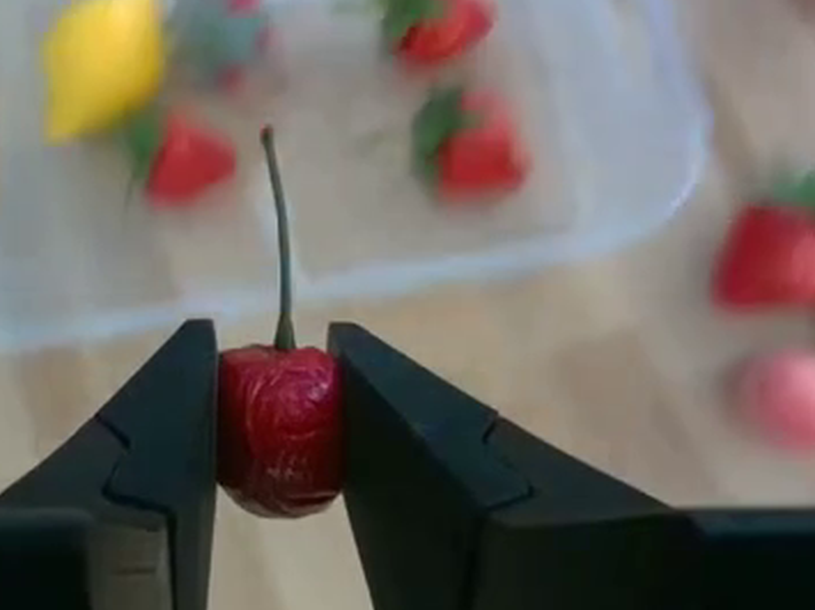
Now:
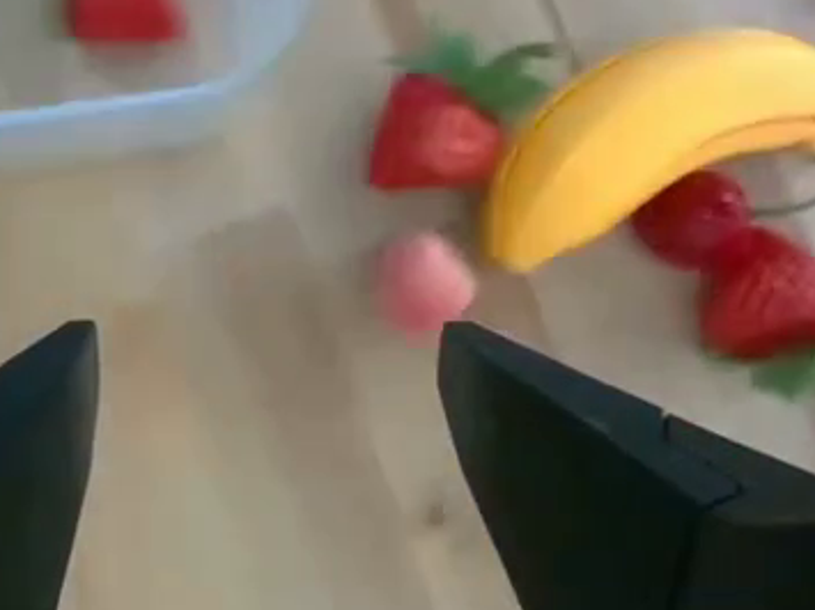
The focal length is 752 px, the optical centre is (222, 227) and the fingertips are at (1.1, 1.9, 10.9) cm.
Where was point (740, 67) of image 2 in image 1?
out of view
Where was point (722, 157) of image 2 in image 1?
out of view
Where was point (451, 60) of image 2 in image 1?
[809, 189]
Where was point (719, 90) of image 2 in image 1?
out of view
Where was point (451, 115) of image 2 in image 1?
out of view
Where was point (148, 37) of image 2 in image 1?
[502, 193]
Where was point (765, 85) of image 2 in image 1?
out of view
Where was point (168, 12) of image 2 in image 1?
[520, 171]
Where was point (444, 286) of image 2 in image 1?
out of view
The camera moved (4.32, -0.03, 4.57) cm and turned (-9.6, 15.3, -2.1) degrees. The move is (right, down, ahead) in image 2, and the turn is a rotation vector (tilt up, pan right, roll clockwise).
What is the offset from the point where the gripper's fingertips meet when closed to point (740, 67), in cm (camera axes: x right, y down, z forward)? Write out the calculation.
Same point in image 1: out of view, so can't triangulate
Depth ~ 17.5 cm
Right of the camera ~ 12.2 cm
Down from the camera ~ -3.8 cm
Offset = (right, down, depth) - fingertips = (12.2, -3.8, 17.5) - (1.1, 1.9, 10.9) = (11.1, -5.7, 6.6) cm
Between the fingers? no
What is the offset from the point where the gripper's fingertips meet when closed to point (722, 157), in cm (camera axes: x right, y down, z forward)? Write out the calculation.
Same point in image 1: out of view, so can't triangulate
Depth ~ 18.6 cm
Right of the camera = (x - centre x) * depth / focal length = (722 - 222) * 18.6 / 752 = 12.4 cm
Down from the camera = (y - centre y) * depth / focal length = (157 - 227) * 18.6 / 752 = -1.7 cm
Offset = (right, down, depth) - fingertips = (12.4, -1.7, 18.6) - (1.1, 1.9, 10.9) = (11.3, -3.6, 7.7) cm
Between the fingers? no
